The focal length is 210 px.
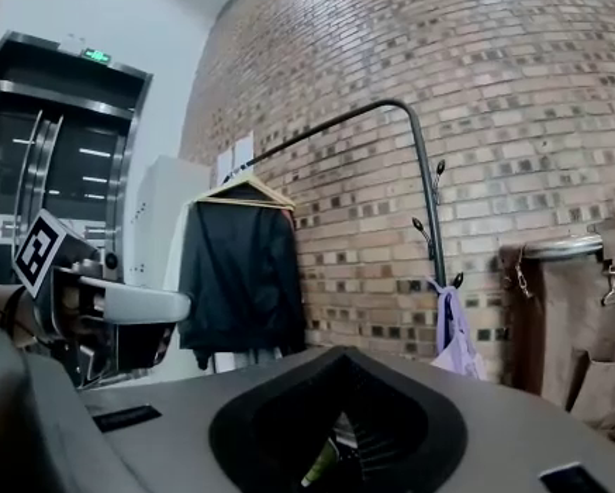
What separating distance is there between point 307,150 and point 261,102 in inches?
26.05

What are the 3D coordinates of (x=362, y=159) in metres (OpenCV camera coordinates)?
(0.222, -0.365, 0.831)

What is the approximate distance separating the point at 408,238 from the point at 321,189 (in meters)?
0.461

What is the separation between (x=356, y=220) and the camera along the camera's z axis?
0.848m

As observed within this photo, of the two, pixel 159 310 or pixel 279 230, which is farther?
pixel 279 230

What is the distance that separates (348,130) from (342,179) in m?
0.236

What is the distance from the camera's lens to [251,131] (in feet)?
4.428

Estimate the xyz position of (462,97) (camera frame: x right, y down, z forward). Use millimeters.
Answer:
(553, -561, 557)

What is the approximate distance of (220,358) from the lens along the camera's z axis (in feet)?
3.463

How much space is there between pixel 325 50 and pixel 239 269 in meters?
1.282

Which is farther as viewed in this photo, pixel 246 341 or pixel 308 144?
pixel 308 144

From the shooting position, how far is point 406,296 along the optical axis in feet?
2.359

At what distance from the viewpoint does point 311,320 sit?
1.005 metres

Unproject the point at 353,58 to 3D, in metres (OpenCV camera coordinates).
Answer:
(0.197, -0.963, 0.852)

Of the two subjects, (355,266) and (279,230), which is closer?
(355,266)

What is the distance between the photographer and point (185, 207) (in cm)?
94.2

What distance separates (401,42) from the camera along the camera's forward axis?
0.689 metres

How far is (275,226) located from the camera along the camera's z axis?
1002mm

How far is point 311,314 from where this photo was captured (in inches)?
39.57

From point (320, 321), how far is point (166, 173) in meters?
1.458

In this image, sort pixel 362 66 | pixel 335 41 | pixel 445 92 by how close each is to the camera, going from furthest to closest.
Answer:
1. pixel 335 41
2. pixel 362 66
3. pixel 445 92

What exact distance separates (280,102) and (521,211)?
1358 mm

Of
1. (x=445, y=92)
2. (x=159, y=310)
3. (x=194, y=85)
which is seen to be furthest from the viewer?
(x=194, y=85)
